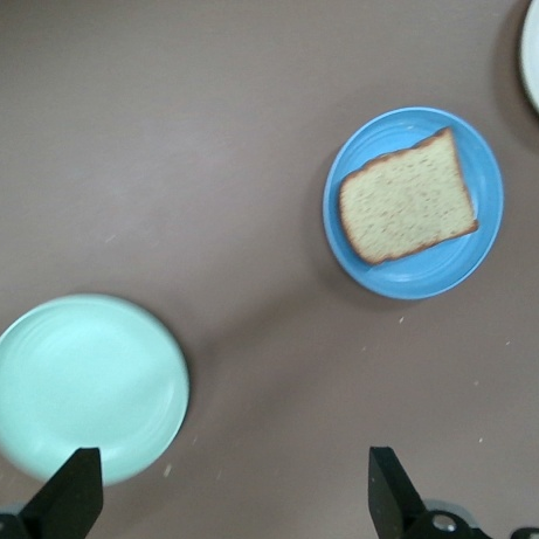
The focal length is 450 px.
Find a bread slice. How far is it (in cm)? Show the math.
Position in the image: (406, 204)
Endpoints: (342, 223), (462, 178)
Apparent size = sqrt((462 - 342)**2 + (223 - 178)**2) = 128 px
Physical size ~ 13.3 cm
Distance = focal length * physical size / apparent size = 450 * 13.3 / 128 = 46.8 cm
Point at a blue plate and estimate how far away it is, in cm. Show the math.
Position in the image: (427, 274)
Endpoints: (412, 108), (412, 298)
Apparent size = 298 - 108 = 190 px
Physical size ~ 19.7 cm
Distance = focal length * physical size / apparent size = 450 * 19.7 / 190 = 46.7 cm
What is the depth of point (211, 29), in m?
0.438
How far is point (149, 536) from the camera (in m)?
0.511
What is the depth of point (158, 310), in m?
0.473
